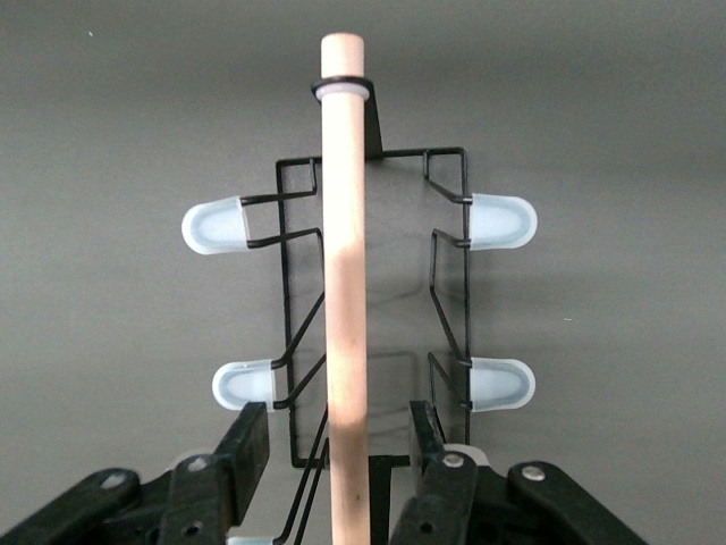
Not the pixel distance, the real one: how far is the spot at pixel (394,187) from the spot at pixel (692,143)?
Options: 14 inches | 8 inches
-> 8 inches
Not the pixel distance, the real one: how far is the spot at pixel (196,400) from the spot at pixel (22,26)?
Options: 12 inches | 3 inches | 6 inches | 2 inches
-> 12 inches
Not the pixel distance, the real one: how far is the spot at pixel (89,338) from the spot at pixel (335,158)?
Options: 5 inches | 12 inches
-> 12 inches
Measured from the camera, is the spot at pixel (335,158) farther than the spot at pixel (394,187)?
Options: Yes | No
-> No
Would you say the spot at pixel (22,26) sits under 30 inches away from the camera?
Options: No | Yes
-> Yes
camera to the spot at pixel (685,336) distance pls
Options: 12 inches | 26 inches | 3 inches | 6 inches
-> 12 inches
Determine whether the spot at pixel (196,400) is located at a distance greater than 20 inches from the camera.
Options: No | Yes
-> No
